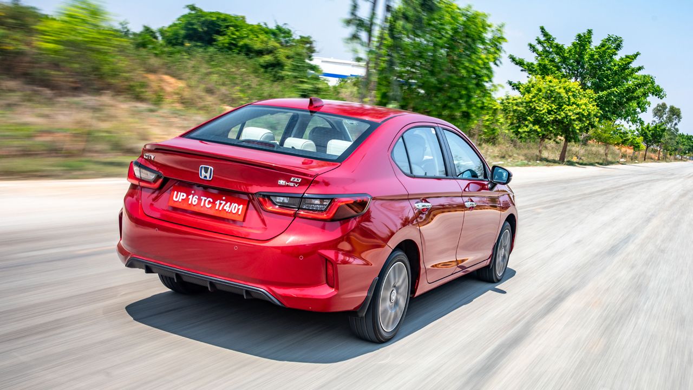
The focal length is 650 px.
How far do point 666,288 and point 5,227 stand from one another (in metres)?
7.25

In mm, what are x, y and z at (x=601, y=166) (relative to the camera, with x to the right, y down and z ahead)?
(22996, -2609, 58500)

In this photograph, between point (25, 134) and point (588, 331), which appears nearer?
point (588, 331)

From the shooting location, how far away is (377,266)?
4.10 metres

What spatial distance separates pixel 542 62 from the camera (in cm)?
6400

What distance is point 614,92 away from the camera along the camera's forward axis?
6462 cm

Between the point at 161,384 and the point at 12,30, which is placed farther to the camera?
the point at 12,30

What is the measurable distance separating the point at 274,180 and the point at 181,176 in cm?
64

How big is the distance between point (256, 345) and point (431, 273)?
1.53 meters

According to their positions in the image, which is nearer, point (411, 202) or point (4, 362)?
point (4, 362)

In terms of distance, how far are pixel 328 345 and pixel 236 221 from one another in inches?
44.1

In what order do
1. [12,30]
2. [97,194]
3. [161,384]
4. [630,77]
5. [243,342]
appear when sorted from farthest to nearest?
[630,77], [12,30], [97,194], [243,342], [161,384]

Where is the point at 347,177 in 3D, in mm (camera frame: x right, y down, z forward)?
(5, -103, 3928)

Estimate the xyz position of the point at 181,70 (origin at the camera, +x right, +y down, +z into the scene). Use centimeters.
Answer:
(-608, -460, 2395)

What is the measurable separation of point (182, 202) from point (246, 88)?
69.5ft

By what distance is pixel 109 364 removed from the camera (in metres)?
3.61

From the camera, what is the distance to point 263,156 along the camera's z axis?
399 centimetres

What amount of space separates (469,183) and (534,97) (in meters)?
48.0

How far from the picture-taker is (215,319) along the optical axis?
14.9 feet

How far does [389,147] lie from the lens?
449 centimetres

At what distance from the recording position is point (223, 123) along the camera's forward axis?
15.8 feet

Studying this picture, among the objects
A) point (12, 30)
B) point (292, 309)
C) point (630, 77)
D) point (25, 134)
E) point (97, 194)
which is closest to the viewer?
point (292, 309)

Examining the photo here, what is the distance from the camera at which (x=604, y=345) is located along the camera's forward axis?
5023mm
